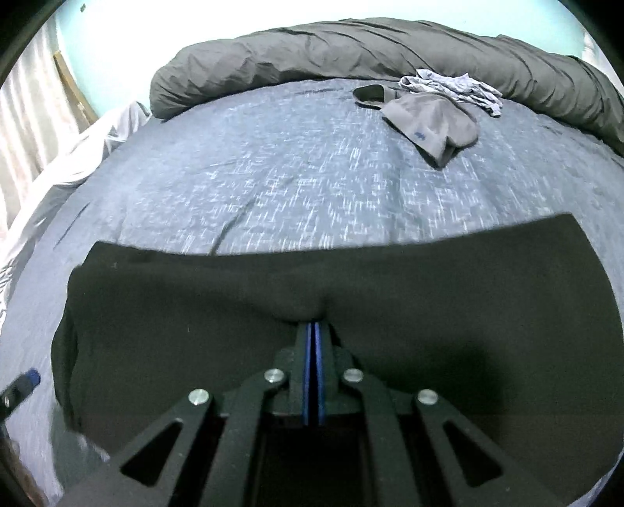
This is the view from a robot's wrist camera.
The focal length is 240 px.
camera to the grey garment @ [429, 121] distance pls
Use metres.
0.239 m.

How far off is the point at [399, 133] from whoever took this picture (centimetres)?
27.6 cm.

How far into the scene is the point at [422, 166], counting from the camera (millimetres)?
Maybe 229 mm.

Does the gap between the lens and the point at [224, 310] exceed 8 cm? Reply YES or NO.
YES

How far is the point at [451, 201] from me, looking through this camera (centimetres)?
It's 19.1 cm away.

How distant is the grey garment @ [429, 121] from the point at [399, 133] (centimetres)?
Around 4.9 cm.

